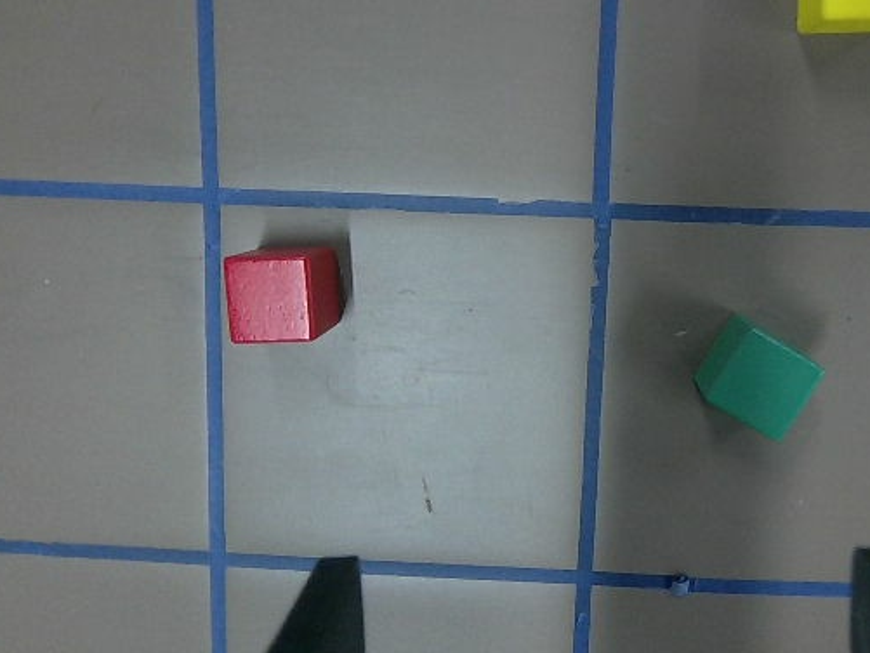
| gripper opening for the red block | 7 cm |
